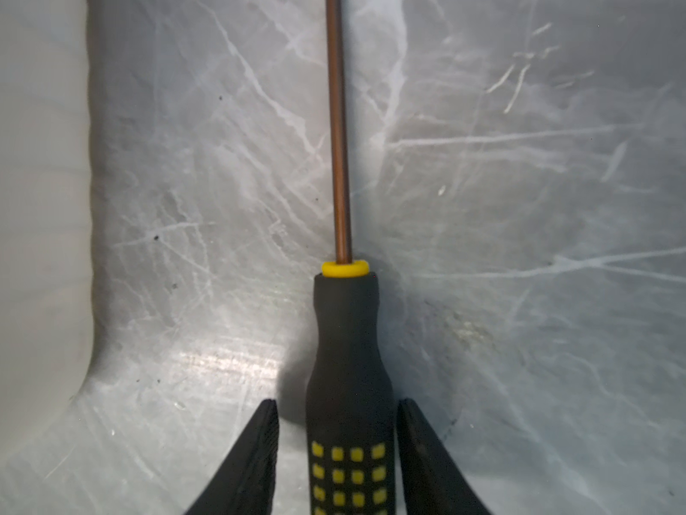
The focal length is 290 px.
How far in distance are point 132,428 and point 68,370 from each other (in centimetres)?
3.4

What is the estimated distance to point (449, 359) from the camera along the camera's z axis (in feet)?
0.313

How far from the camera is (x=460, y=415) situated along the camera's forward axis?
0.320 ft

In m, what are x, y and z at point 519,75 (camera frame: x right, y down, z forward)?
(0.051, -0.049, 0.082)

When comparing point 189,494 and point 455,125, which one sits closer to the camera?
point 455,125

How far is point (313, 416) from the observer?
0.264 feet

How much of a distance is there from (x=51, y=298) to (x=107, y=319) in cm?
2.4

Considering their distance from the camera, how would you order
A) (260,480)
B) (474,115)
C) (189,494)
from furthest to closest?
(189,494) > (474,115) > (260,480)

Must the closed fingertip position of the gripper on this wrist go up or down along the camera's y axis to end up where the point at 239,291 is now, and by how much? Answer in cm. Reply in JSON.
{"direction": "up", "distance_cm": 3.7}

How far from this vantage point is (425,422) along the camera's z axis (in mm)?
83

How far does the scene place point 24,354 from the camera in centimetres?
7.5

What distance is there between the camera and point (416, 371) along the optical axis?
0.317ft

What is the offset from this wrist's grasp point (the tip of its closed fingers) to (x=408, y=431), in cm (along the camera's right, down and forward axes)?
(1.9, -0.2, -1.4)

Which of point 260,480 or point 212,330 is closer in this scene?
point 260,480

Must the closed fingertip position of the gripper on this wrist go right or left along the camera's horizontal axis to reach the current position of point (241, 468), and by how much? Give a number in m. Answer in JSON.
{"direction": "left", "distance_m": 0.022}

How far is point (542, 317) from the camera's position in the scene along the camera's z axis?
0.298ft

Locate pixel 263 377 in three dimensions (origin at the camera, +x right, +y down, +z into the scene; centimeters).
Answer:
(-2.7, 3.9, 10.2)

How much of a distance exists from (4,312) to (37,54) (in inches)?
2.37

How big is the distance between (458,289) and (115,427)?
132mm

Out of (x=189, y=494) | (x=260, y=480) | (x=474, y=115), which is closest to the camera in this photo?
(x=260, y=480)

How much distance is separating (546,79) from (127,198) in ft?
0.440

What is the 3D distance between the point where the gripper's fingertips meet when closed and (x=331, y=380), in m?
0.023

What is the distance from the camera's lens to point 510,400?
95 mm

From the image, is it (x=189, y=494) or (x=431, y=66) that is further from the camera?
(x=189, y=494)

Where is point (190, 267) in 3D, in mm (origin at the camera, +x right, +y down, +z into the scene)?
(-51, 3, 98)

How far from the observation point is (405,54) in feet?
0.275

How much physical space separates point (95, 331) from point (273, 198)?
0.259 ft
